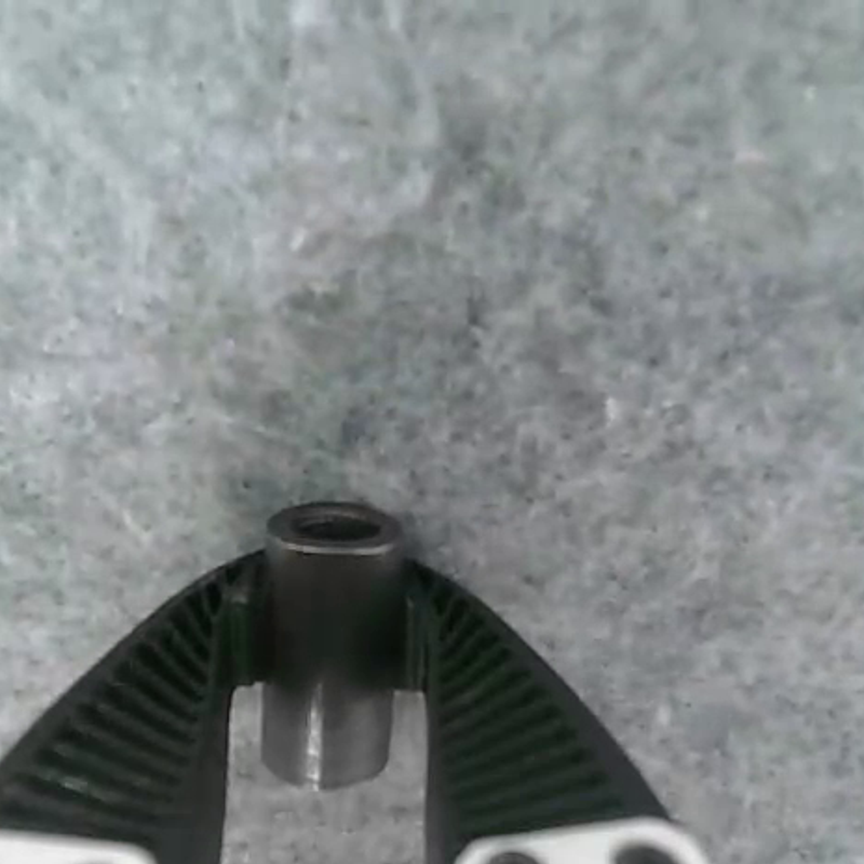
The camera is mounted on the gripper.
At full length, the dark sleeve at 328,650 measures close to 1.5 in.
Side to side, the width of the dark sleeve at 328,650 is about 0.8 in.
